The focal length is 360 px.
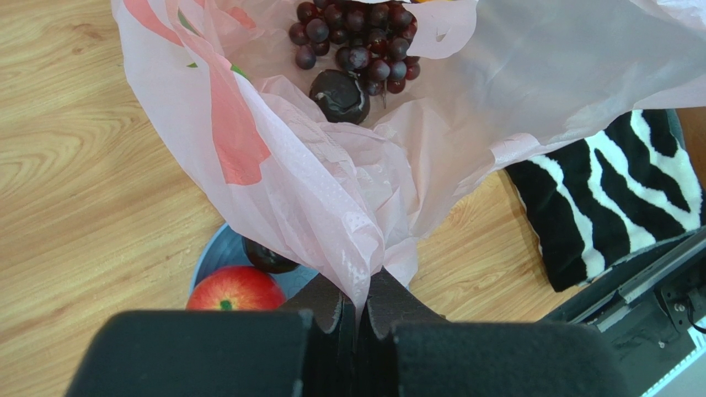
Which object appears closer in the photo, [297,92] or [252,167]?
[252,167]

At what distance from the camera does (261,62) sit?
345 mm

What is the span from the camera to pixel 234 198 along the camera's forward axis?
0.121 m

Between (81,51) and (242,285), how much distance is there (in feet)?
0.839

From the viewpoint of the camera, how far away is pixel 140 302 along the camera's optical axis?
316mm

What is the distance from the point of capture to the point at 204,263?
1.014 feet

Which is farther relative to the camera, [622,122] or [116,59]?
[622,122]

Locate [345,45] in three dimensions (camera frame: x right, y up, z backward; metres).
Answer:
(-0.013, 0.156, -0.355)

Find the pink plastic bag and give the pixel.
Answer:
(332,166)

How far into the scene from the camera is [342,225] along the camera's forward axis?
0.107m

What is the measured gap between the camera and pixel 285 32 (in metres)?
0.350

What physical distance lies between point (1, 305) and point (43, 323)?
3.3cm

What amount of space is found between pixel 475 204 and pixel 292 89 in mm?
239

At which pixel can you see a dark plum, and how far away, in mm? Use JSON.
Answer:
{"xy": [337, 96], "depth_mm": 319}

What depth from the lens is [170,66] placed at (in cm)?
12.4

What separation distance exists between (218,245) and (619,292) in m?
0.487

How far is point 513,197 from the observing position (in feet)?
1.372

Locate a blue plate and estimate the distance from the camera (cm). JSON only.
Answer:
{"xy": [211, 252], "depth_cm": 31.3}

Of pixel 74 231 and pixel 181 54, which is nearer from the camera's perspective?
pixel 181 54

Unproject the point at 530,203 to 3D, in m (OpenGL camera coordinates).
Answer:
(0.196, -0.002, -0.406)

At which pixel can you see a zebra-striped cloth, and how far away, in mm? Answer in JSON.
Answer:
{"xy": [613, 198], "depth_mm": 420}
